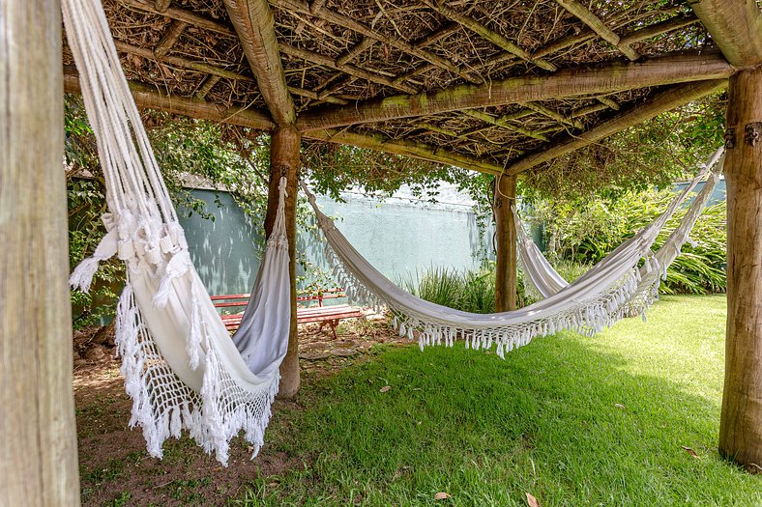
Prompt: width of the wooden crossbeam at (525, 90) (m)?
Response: 0.124 m.

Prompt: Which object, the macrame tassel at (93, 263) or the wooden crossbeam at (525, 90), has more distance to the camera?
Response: The wooden crossbeam.

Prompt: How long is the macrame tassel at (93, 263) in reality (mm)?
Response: 210 mm.

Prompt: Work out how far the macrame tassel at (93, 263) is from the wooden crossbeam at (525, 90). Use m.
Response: 2.190 m.

